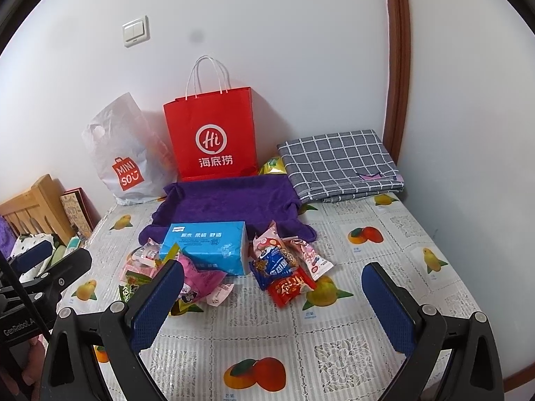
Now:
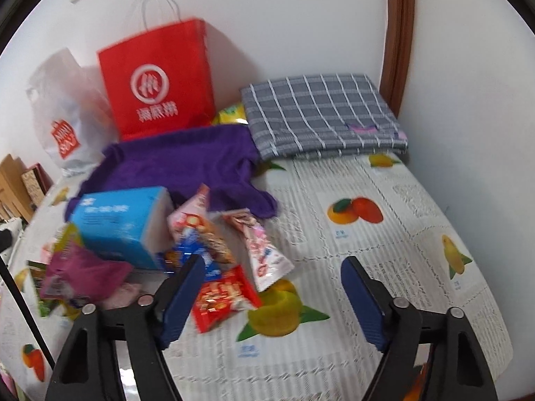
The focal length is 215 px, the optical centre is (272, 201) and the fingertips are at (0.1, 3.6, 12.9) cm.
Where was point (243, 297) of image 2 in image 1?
[305, 284]
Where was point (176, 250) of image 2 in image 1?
[264, 260]
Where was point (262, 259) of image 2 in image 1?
[314, 263]
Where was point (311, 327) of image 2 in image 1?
[343, 300]
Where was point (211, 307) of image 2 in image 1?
[286, 291]
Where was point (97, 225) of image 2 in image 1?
[197, 245]
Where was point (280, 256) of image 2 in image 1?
[325, 260]
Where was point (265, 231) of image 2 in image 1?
[313, 248]
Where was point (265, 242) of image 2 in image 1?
[314, 254]
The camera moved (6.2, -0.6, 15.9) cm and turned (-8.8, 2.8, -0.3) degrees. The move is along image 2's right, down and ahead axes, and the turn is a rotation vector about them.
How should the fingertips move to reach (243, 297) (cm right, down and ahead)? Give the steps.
Same point in image 1: (305, 284)
Lens distortion: too large to triangulate
Estimated depth: about 17.5 cm
Right of the camera: about -2.6 cm
Down from the camera: about 8.5 cm
From the fingertips = (right, down, depth) - fingertips = (-2.6, 8.5, 17.5) - (0.1, 3.6, 12.9) = (-2.7, 4.9, 4.6) cm
If I closed now, would that point be between the fingertips? no
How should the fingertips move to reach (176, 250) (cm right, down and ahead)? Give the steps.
Same point in image 1: (264, 260)
Lens distortion: too large to triangulate
Estimated depth: about 19.3 cm
Right of the camera: about -9.5 cm
Down from the camera: about 4.9 cm
From the fingertips = (right, down, depth) - fingertips = (-9.5, 4.9, 19.3) - (0.1, 3.6, 12.9) = (-9.6, 1.3, 6.4) cm
If I closed now, would that point be between the fingertips? no
